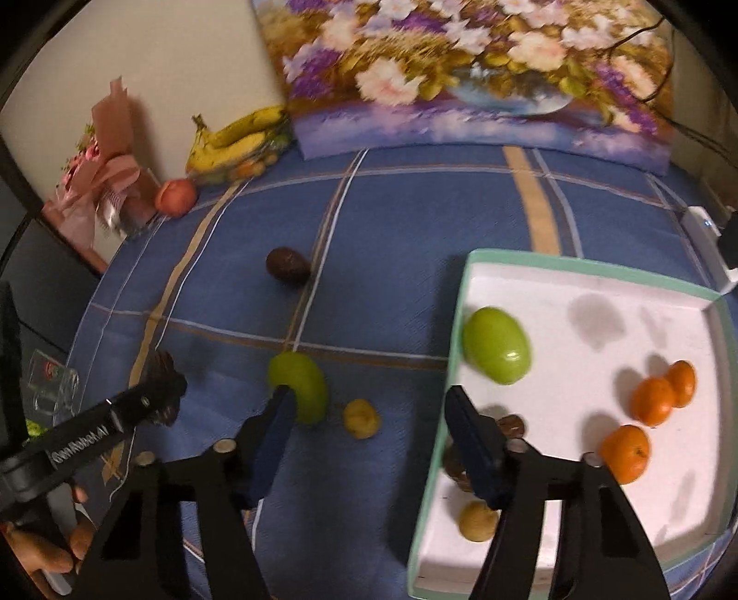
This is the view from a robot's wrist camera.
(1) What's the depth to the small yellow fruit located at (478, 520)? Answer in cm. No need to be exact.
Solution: It's 11 cm away.
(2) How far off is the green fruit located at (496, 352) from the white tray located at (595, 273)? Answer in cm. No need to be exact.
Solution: My estimate is 12 cm.
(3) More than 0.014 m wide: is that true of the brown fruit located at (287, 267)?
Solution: yes
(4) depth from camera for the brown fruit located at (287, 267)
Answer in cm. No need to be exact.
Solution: Approximately 24 cm.
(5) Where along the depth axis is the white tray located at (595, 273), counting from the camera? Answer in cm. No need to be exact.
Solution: The white tray located at (595, 273) sits about 16 cm away.
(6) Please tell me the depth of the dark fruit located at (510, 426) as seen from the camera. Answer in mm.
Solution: That's 137 mm.
